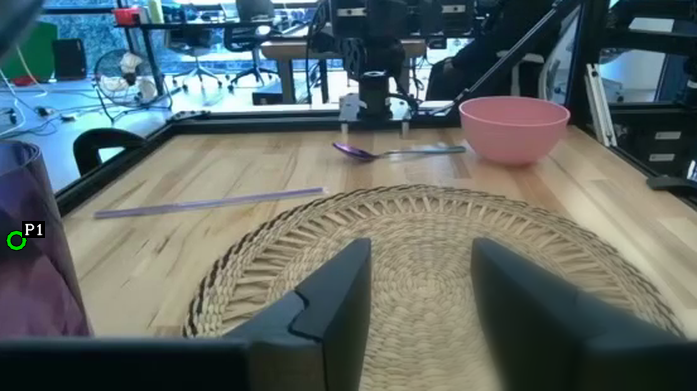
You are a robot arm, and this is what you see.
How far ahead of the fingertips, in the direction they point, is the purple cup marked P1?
about 9.4 cm
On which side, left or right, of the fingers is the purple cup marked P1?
left
